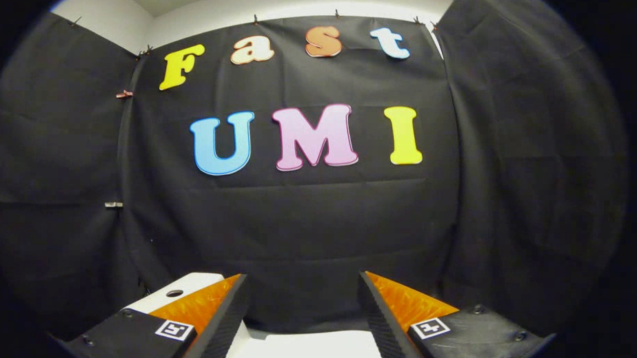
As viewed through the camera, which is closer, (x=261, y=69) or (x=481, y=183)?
(x=481, y=183)

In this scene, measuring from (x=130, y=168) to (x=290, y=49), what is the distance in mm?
1179

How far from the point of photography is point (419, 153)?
100.3cm

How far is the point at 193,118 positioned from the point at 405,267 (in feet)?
4.436

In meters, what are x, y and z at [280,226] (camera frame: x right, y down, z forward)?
(-0.159, 0.234, 0.933)

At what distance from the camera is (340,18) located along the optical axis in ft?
3.487

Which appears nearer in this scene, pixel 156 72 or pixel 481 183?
pixel 481 183

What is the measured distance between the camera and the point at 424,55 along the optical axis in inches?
41.82

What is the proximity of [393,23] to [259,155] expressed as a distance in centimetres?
132.4

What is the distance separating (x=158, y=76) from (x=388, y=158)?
1458 millimetres

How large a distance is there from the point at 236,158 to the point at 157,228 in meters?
0.614

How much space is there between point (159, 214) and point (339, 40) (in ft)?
4.739

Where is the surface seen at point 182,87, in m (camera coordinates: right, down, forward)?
(-0.750, -0.597, 0.995)

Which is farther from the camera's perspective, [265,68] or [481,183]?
[265,68]

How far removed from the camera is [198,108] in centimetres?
97.8

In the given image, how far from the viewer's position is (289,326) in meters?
0.938

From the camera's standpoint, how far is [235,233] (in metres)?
0.924

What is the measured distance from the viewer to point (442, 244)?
1.003m

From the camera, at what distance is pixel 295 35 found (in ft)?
3.395

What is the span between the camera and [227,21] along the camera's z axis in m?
1.061

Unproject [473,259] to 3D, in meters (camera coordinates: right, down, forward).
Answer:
(0.788, 0.458, 0.865)
